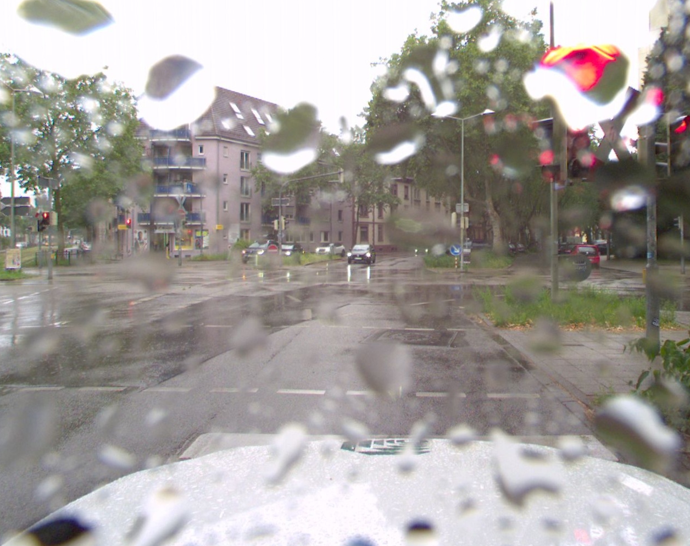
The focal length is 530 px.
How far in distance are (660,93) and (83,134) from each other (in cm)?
3687

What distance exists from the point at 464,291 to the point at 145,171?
25247 millimetres

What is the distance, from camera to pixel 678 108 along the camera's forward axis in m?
6.35

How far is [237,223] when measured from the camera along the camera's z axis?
5641 centimetres

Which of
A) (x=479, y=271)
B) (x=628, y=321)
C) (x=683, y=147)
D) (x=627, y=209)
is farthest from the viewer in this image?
(x=627, y=209)

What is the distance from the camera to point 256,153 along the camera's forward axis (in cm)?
5809

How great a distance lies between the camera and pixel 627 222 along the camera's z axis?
38.9 meters

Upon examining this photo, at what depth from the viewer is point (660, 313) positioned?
9.39m

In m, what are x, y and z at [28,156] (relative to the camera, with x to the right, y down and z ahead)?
(-19.52, -7.18, 33.91)

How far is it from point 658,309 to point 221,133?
50.2m

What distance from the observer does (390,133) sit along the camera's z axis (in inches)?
1438

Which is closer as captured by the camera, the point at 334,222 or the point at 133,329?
the point at 133,329

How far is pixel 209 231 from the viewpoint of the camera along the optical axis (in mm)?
54240

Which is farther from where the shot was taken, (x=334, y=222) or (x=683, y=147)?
(x=334, y=222)

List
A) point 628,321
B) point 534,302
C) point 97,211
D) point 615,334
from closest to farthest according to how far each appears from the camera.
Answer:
point 615,334 → point 628,321 → point 534,302 → point 97,211

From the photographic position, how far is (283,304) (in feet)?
100

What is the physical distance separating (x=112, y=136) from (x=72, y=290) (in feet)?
74.9

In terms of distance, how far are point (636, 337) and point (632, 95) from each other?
4.56m

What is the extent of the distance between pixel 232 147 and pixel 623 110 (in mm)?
52164

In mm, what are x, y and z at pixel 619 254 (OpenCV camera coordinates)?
(23540, -1594, 44187)

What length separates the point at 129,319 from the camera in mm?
10587

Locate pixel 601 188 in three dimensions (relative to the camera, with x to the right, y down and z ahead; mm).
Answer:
(3392, -1108, 6768)

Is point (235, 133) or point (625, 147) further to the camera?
point (235, 133)
